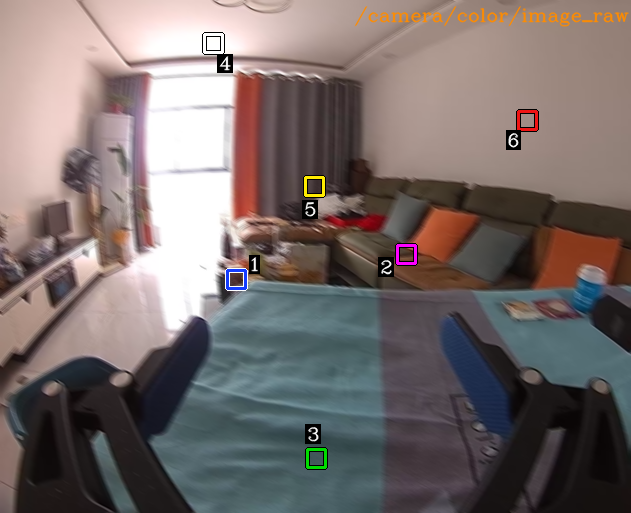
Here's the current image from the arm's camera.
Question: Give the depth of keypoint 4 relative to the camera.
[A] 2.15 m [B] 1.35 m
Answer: A

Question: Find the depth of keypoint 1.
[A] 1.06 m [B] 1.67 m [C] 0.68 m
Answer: A

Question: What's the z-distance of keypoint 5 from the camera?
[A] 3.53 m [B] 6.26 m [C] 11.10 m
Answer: A

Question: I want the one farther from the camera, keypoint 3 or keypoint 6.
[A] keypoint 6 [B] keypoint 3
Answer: A

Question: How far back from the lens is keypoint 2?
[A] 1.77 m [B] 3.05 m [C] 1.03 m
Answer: A

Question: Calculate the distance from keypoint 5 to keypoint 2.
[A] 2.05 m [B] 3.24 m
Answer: A

